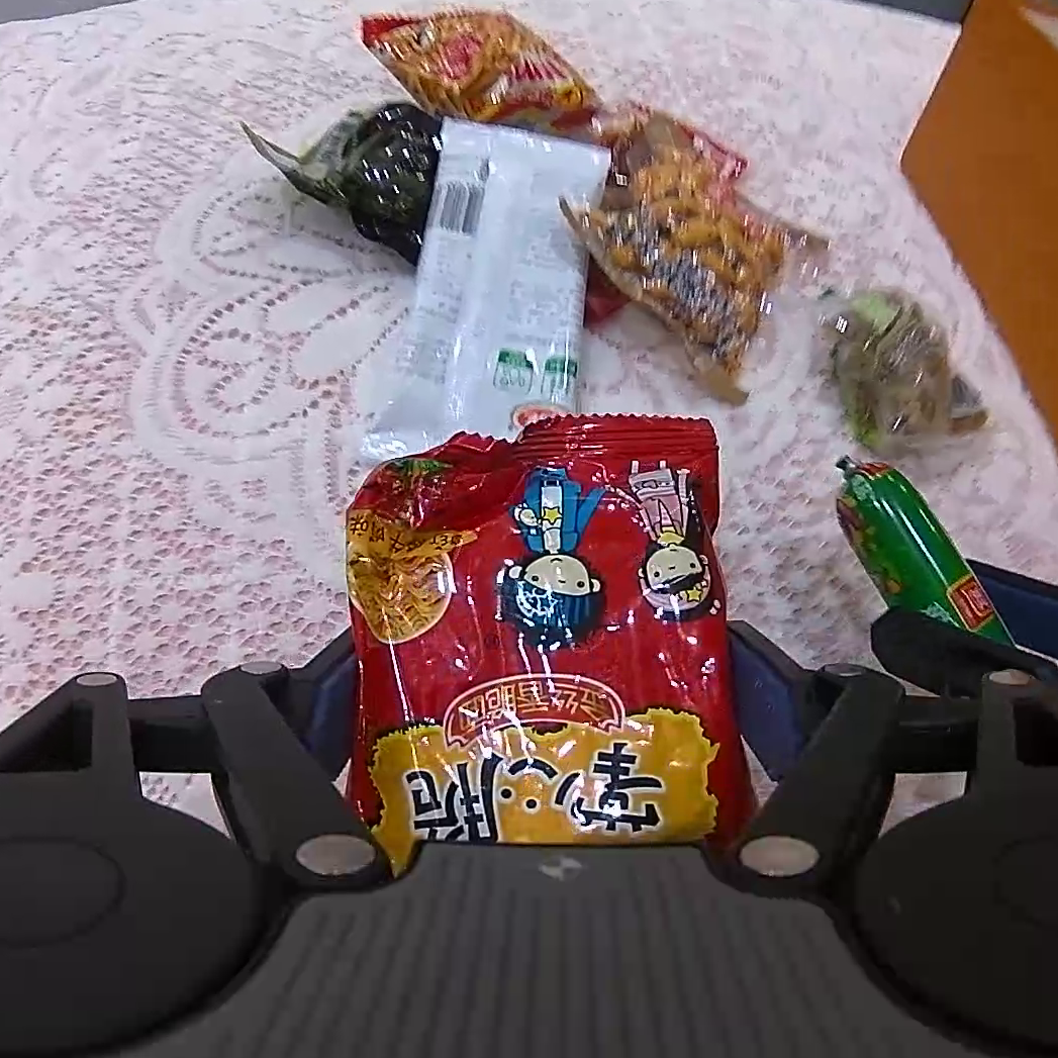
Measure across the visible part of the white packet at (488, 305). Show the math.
Actual size ≈ 5.5 cm
Endpoints: (413, 294), (582, 319)
Size in pixels = √((582 − 413)² + (319 − 294)²) = 171 px
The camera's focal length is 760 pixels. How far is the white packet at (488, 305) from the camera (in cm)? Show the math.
Distance from the camera = focal length × actual size / size in pixels = 760 × 5.5 / 171 = 24.4 cm
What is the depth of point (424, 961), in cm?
4.8
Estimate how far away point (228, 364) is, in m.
0.237
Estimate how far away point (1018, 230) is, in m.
0.263
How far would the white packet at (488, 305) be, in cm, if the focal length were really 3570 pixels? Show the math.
Distance from the camera = focal length × actual size / size in pixels = 3570 × 5.5 / 171 = 114.8 cm
